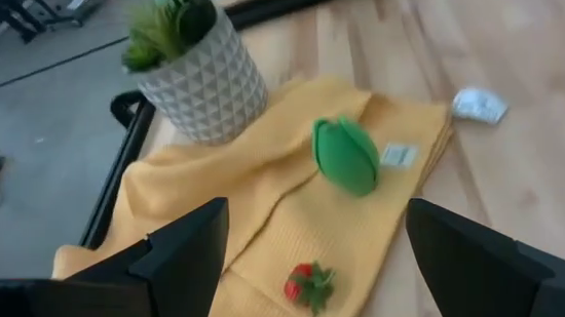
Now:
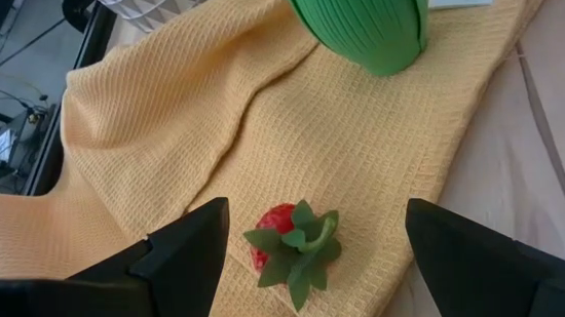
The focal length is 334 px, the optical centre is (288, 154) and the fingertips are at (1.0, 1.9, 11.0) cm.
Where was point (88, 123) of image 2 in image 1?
[148, 201]
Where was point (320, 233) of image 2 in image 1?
[327, 277]
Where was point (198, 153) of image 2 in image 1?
[237, 230]
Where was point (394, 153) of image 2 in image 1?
[361, 240]
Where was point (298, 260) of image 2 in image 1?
[313, 292]
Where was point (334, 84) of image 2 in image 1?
[326, 197]
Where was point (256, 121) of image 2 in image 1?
[280, 214]
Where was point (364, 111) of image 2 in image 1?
[344, 215]
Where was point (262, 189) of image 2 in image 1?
[284, 255]
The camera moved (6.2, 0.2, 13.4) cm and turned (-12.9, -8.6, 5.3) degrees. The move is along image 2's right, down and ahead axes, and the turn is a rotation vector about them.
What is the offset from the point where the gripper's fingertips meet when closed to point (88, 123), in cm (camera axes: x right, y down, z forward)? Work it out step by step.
In image 1: (148, 201)
Lens distortion: small
Without the rotation = (148, 201) rotated by (12.9, 8.6, -5.3) degrees = (206, 135)
Shift in x = 206 - 88 = 118 px
Pixels from centre = 206 - 288 = -82 px
Depth = (focal length · move right - pixels from centre · move ahead) / shift = (334 · 6.2 - (-82) · 13.4) / 118 = (2070.8 - (-1098.8)) / 118 = 3169.6 / 118 = 26.9 cm
Right of the camera ≈ -16.3 cm
Down from the camera ≈ -2.5 cm
Offset = (right, down, depth) - fingertips = (-16.3, -2.5, 26.9) - (1.0, 1.9, 11.0) = (-17.3, -4.4, 15.9) cm
Between the fingers? no
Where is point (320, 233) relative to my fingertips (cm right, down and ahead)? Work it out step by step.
In image 1: (327, 277)
Lens distortion: small
Without the rotation = (327, 277) rotated by (12.9, 8.6, -5.3) degrees = (383, 193)
Shift in x = 383 - 320 = 63 px
Pixels from centre = 383 - 288 = 95 px
Depth = (focal length · move right - pixels from centre · move ahead) / shift = (334 · 6.2 - 95 · 13.4) / 63 = (2070.8 - 1273) / 63 = 797.8 / 63 = 12.7 cm
Right of the camera = (x - centre x) · depth / focal length = (320 - 288) · 12.7 / 334 = 1.2 cm
Down from the camera = (y - centre y) · depth / focal length = (233 - 154) · 12.7 / 334 = 3.0 cm
Offset = (right, down, depth) - fingertips = (1.2, 3.0, 12.7) - (1.0, 1.9, 11.0) = (0.2, 1.1, 1.7) cm
Between the fingers? maybe
